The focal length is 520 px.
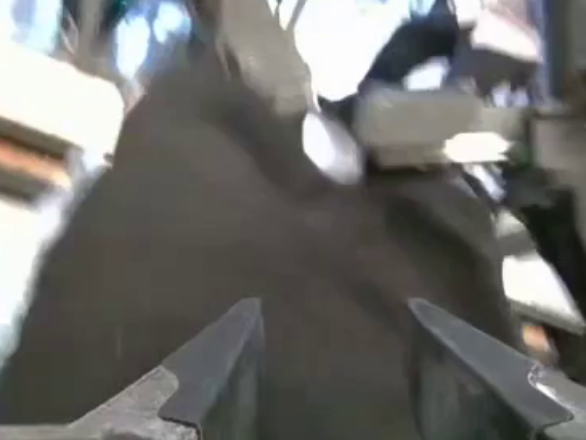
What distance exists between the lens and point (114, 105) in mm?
404

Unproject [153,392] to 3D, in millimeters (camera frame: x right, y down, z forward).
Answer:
(-18, 22, 66)

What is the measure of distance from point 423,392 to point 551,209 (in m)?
0.10

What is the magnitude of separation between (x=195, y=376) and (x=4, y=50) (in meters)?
0.41

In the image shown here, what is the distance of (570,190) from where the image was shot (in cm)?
15.8

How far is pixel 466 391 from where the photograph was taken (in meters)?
0.07

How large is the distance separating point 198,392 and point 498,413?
3.9cm

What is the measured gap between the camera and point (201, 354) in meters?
0.08

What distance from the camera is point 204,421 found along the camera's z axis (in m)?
0.06

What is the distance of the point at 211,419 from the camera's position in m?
0.06

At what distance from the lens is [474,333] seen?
0.09 m

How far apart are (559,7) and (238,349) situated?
130 mm

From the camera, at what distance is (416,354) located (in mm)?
96

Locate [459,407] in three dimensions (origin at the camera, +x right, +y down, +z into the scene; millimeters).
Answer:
(25, 28, 78)

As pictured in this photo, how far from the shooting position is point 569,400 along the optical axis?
6.4 centimetres

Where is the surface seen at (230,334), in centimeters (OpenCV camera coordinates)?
(-1.0, 1.9, 8.6)
